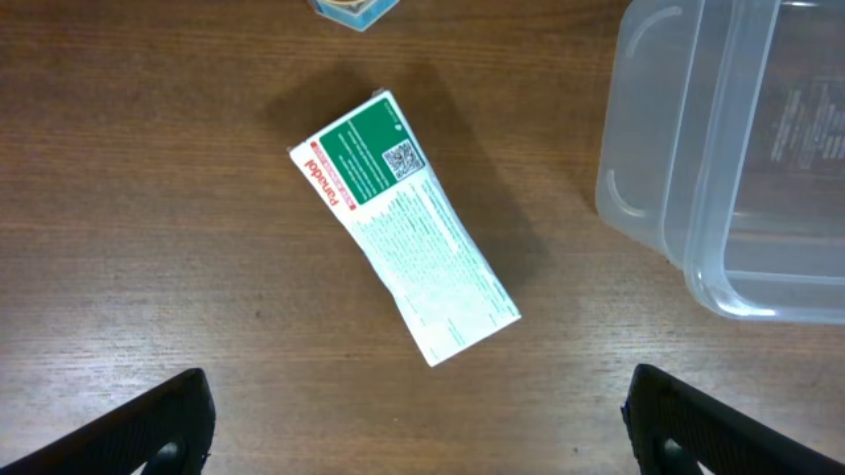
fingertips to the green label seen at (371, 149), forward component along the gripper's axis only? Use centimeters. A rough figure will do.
11
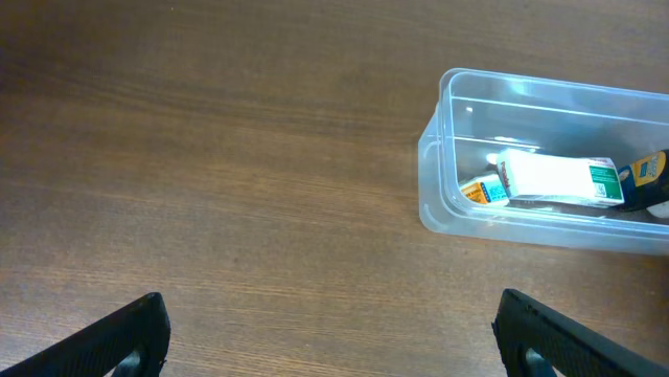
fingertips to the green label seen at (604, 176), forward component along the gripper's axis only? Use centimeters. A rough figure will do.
25
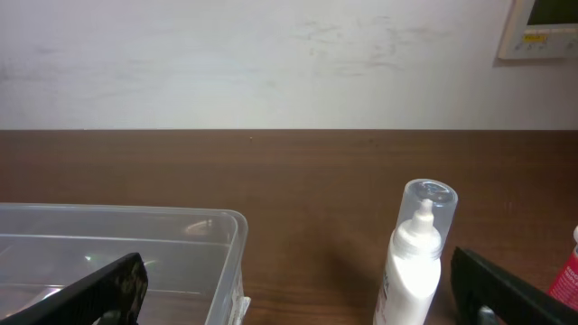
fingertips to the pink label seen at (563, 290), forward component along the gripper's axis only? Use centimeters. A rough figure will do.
5
